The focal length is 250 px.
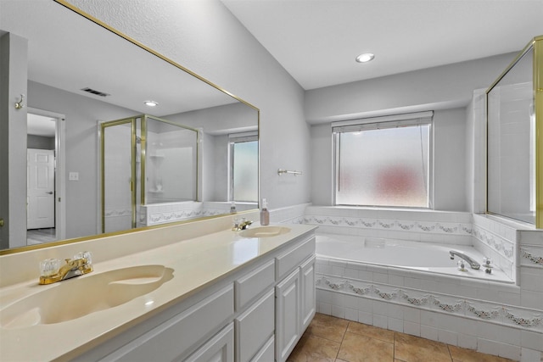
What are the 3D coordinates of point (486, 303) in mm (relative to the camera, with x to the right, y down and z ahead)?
(1582, 899, 1812)

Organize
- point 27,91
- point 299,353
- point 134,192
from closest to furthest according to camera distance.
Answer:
point 27,91
point 134,192
point 299,353

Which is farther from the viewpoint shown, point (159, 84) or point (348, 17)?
point (348, 17)

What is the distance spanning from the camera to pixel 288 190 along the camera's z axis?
115 inches

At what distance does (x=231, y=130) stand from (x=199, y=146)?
0.36 meters

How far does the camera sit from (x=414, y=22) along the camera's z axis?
2.03 meters

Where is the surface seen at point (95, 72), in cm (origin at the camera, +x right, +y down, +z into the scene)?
(-79, -49, 111)

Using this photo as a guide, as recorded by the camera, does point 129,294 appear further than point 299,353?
No

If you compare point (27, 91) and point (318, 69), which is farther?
point (318, 69)

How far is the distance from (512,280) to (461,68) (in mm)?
2126

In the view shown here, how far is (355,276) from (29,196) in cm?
224

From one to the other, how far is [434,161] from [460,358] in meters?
2.08

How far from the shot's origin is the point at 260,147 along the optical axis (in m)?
2.30

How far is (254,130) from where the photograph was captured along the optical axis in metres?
2.22

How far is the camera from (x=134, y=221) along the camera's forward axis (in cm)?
124

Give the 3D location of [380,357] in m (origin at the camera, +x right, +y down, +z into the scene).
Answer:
(0.77, 1.24, 1.73)

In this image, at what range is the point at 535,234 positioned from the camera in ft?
5.50

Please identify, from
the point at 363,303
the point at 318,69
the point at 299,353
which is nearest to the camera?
the point at 299,353

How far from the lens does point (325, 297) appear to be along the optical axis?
230cm

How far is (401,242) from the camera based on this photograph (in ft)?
9.36

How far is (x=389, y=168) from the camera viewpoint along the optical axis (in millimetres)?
3281

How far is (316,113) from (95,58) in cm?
270

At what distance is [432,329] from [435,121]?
7.54ft
